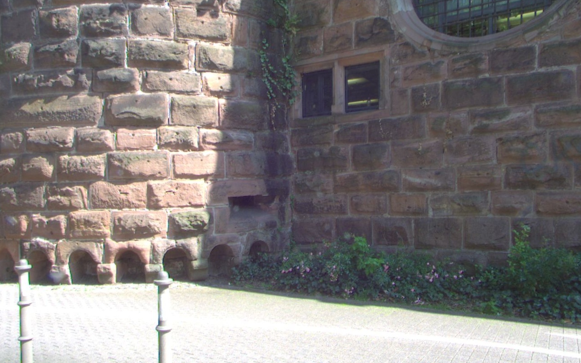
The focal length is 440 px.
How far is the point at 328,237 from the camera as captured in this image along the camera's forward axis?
777 centimetres

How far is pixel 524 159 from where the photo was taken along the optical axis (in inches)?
248

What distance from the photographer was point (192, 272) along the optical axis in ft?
22.9

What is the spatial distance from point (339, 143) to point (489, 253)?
2.90 m

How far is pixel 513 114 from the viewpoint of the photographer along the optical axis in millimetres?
6362

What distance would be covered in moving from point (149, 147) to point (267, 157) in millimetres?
1990

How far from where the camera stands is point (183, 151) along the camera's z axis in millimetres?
7007

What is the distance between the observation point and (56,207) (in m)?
6.72

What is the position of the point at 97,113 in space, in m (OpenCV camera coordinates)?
(-2.91, -0.99, 6.71)

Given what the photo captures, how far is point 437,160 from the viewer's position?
6.91m

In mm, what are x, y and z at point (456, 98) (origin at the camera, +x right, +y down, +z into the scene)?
(2465, -1185, 6759)

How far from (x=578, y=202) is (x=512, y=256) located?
1422 millimetres

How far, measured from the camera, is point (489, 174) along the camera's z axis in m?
6.53

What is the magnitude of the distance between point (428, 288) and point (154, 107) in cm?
470

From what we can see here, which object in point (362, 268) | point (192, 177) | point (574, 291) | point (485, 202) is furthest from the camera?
point (192, 177)

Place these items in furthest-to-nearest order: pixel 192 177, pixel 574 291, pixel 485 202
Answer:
pixel 192 177 > pixel 485 202 > pixel 574 291

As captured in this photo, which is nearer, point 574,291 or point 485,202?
point 574,291

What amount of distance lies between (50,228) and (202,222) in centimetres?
234

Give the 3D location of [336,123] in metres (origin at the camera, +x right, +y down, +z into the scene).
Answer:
(0.79, -0.96, 7.76)

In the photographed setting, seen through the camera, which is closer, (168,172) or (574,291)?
(574,291)

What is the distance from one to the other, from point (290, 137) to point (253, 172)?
1.12 meters

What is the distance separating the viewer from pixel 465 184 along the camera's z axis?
263 inches

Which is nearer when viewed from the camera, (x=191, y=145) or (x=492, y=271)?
(x=492, y=271)
